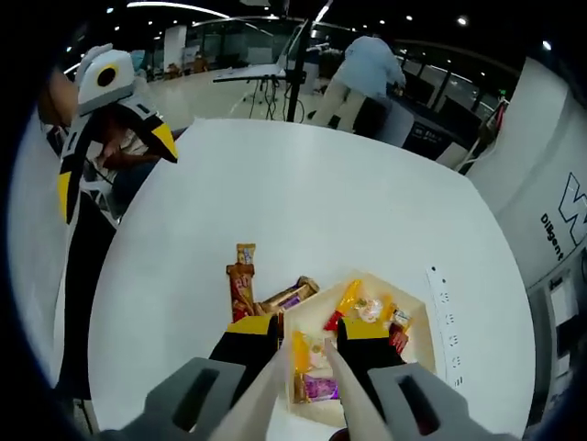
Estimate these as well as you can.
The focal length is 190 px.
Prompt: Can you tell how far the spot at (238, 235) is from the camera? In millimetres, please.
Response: Estimated at 276 mm.

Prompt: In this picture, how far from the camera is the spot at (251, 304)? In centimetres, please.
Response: Roughly 20.9 cm from the viewpoint.

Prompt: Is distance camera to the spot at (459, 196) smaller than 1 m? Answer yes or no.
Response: yes

